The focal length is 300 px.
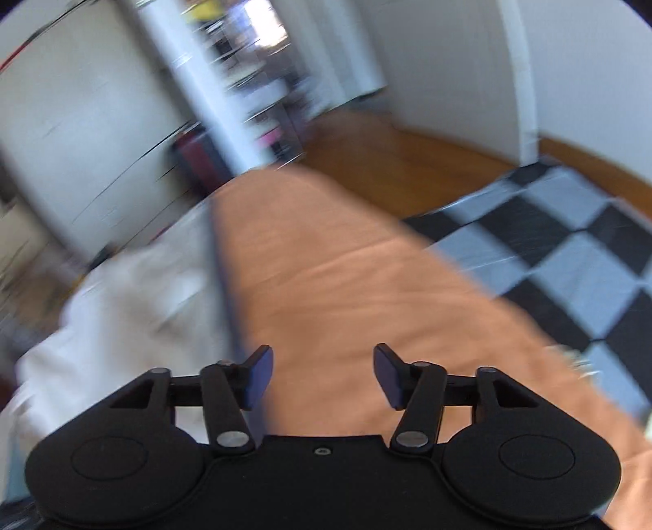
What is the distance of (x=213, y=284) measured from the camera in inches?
14.08

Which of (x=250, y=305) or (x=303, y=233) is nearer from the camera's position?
(x=250, y=305)

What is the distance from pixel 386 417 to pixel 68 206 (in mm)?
1989

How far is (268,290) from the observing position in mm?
315

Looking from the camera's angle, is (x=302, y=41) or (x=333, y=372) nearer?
(x=333, y=372)

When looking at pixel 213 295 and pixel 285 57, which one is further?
pixel 285 57

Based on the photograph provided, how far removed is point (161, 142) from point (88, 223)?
66.8 cm

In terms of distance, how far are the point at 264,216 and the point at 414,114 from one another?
130.6 centimetres

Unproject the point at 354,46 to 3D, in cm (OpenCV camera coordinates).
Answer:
(26.4, -188.0, 185.2)

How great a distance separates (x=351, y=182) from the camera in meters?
1.277

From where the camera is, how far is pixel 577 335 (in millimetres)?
514

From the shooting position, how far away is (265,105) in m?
1.321

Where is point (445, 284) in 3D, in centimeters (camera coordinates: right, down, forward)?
(11.5, -0.1, 26.6)

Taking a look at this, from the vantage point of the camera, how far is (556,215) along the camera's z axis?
725 millimetres

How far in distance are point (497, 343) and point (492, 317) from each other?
0.092 ft

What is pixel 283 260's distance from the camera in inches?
13.34

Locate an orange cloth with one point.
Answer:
[346,285]

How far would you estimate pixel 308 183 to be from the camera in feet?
1.602

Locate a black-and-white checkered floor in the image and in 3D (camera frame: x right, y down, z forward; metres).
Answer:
(570, 252), at (0.696, -0.093, 0.636)
